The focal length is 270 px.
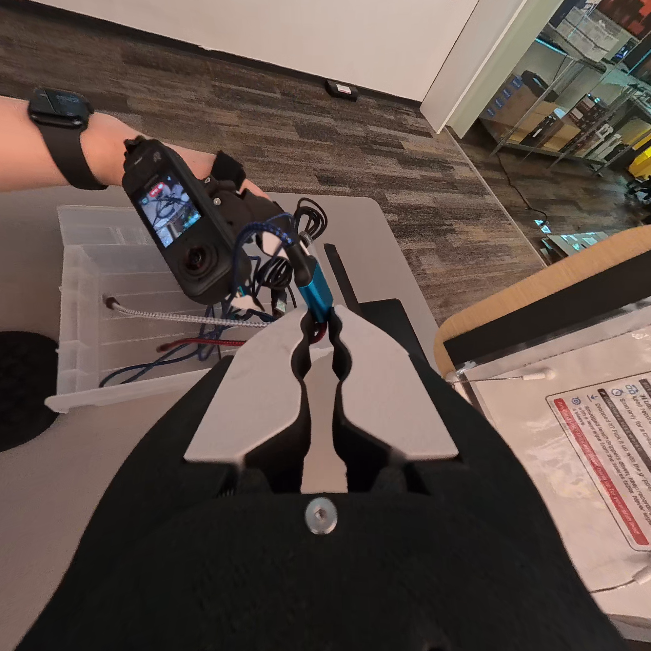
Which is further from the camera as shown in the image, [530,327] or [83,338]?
[83,338]

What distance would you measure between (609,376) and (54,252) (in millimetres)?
635

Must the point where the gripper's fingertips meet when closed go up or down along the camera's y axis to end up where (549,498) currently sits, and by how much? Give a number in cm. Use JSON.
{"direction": "down", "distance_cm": 16.9}

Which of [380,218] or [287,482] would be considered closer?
[287,482]

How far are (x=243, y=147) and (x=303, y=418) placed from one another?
79.75 inches

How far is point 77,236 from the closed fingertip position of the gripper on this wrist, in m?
0.355

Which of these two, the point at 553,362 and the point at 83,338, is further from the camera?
the point at 83,338

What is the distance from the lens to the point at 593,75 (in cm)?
270.5

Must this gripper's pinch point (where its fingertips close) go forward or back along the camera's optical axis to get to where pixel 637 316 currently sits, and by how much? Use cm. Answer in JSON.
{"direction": "forward", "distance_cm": 7.5}

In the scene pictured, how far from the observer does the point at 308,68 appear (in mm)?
2230

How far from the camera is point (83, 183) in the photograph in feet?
0.773

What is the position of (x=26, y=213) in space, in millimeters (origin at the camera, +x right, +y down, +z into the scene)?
(-412, -155, 377)

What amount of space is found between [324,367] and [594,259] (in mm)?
324

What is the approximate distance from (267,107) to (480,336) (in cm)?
235.1

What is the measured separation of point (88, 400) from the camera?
26.5 centimetres

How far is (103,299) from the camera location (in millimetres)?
362

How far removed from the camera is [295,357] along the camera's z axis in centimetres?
9.6

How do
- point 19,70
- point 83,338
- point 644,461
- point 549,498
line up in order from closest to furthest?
1. point 644,461
2. point 549,498
3. point 83,338
4. point 19,70

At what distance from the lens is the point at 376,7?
6.706 ft

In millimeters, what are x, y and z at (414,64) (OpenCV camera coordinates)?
(802, -2357, 2470)

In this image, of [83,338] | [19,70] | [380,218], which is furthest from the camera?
[19,70]

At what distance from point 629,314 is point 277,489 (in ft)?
1.264

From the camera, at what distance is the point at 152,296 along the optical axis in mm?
383

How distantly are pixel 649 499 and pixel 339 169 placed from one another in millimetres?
2107

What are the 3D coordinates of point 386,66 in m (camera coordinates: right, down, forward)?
(0.541, -2.285, 2.414)

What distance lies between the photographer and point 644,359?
21.6 centimetres

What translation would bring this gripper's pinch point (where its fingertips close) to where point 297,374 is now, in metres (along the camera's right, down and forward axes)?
(-0.008, 0.024, -0.053)
